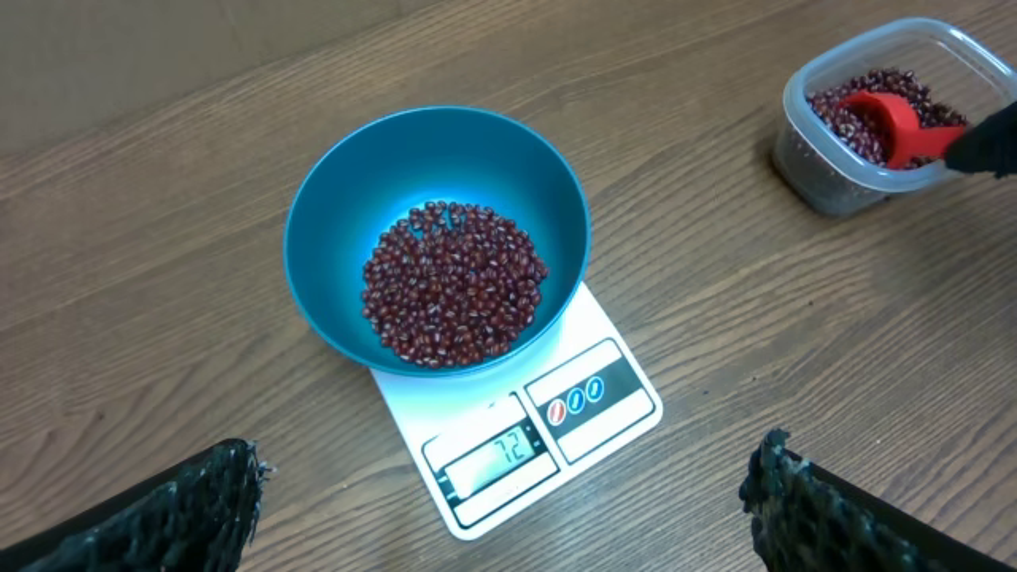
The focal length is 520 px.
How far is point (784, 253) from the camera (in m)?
0.390
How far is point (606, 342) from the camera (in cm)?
33.9
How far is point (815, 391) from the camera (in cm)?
34.6
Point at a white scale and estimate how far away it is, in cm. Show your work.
Pixel: (514, 426)
Edges: (413, 459), (629, 351)
Size in the image = sqrt((629 - 413)^2 + (459 - 351)^2) = 241 px
True size: about 15.2 cm
Depth = focal length * true size / size in the image = 520 * 15.2 / 241 = 32.8 cm
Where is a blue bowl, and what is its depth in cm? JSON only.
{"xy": [436, 153], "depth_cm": 33.8}
